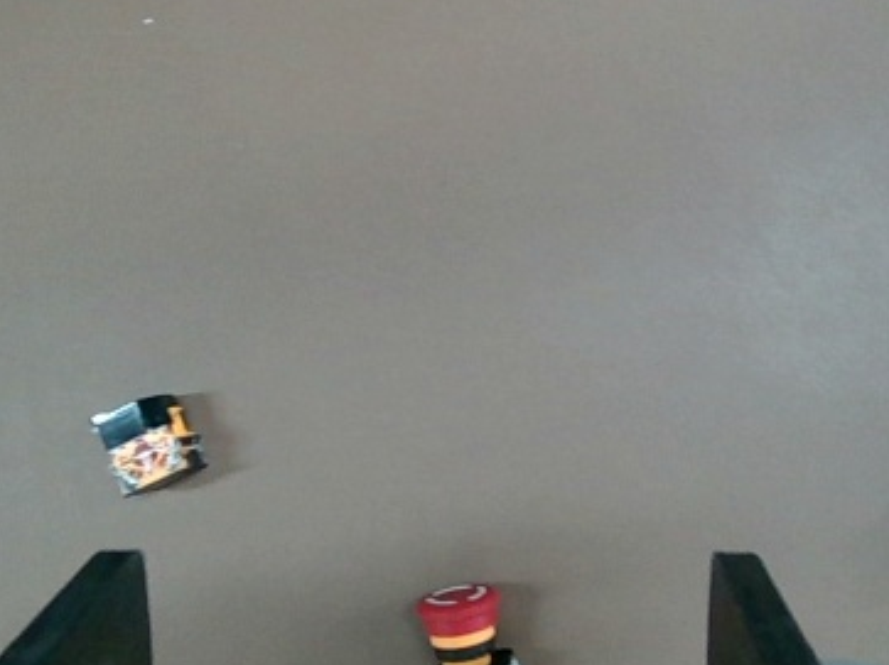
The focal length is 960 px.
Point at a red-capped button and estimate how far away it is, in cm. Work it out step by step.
Location: (460, 609)
Endpoints: (418, 611), (497, 611)
Size in pixels = 497 - 418 = 79 px
True size: about 3.6 cm
Depth = focal length * true size / size in pixels = 960 * 3.6 / 79 = 43.7 cm
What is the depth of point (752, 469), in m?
0.442
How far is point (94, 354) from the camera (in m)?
0.495
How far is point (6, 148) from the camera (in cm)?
51.8
